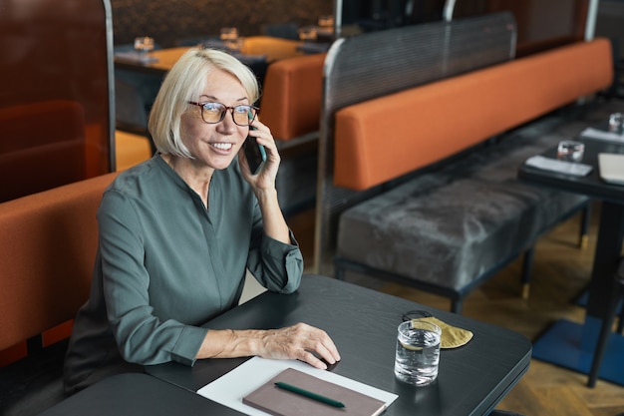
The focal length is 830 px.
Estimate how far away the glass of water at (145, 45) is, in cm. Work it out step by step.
Opposite edges: (133, 44), (154, 44)
Physical span across the view ≈ 12.5 cm
Span in the image = 154 − 133 = 21 px
Distance = focal length × physical span ÷ span in the image = 830 × 12.5 ÷ 21 = 494.0 cm
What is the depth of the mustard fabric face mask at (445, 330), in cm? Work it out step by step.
Opposite edges: (410, 320), (467, 343)
Physical span across the view ≈ 14.0 cm
Span in the image = √((467 − 410)² + (343 − 320)²) = 61 px
Distance = focal length × physical span ÷ span in the image = 830 × 14.0 ÷ 61 = 190.5 cm
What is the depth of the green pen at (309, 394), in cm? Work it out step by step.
Opposite edges: (274, 382), (344, 407)
Physical span across the view ≈ 14.2 cm
Span in the image = √((344 − 274)² + (407 − 382)²) = 74 px
Distance = focal length × physical span ÷ span in the image = 830 × 14.2 ÷ 74 = 159.3 cm
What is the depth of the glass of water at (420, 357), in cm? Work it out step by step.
Opposite edges: (417, 321), (417, 386)
Physical span across the view ≈ 13.4 cm
Span in the image = 386 − 321 = 65 px
Distance = focal length × physical span ÷ span in the image = 830 × 13.4 ÷ 65 = 171.1 cm
